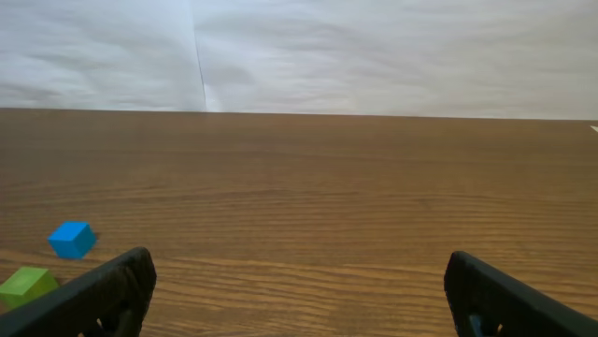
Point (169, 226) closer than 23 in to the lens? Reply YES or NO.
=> YES
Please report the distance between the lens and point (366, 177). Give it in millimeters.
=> 442 mm
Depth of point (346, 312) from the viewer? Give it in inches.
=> 10.6 in
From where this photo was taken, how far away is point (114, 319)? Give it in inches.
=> 3.3 in
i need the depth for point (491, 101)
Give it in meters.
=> 0.594 m
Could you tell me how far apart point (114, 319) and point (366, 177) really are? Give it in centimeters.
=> 39.0 cm
